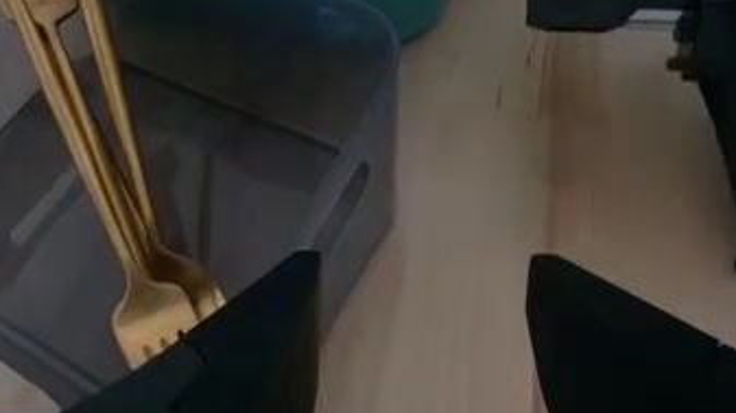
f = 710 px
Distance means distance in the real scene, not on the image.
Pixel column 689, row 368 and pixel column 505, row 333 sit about 16.4 centimetres from each other.
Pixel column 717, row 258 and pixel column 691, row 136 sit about 5.0 centimetres from each other.
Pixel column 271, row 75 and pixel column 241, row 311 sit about 20.1 centimetres from each other.
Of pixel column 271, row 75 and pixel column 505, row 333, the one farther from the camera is pixel column 271, row 75.
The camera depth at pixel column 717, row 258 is 23.5 centimetres.
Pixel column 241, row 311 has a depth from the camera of 8.3 centimetres.
